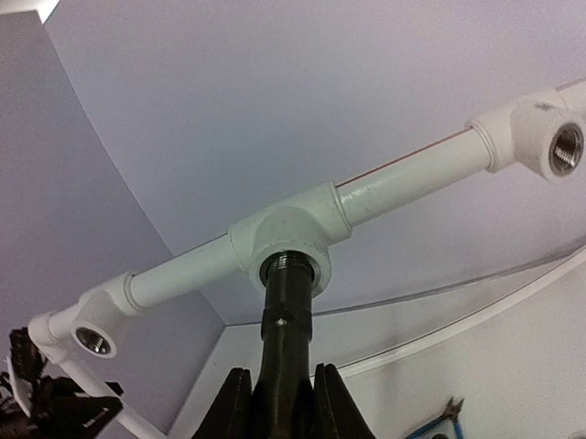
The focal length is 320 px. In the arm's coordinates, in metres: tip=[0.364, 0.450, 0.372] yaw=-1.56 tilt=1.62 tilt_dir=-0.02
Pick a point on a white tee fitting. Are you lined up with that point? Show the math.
White tee fitting: pixel (534, 132)
Where the gripper would land if lowered vertically: (284, 380)
Error right in the image: about 0.143 m
Error up in the image: about 0.054 m
Image right, in the arm's axes = (cos(yaw), sin(yaw)) = (cos(-1.56), sin(-1.56)) = (0.011, -1.000)
Image up, in the arm's axes = (-sin(yaw), cos(yaw)) = (1.000, 0.011)
Move = error right * image right + error up * image up = 0.143 * (0.011, -1.000) + 0.054 * (1.000, 0.011) = (0.056, -0.142) m
Goal = tip + move = (0.364, 0.450) + (0.056, -0.142) = (0.420, 0.308) m
Distance to move = sqrt(0.056^2 + (-0.142)^2) = 0.153 m
Lined up (within 0.02 m)? 0.153 >= 0.02, so no
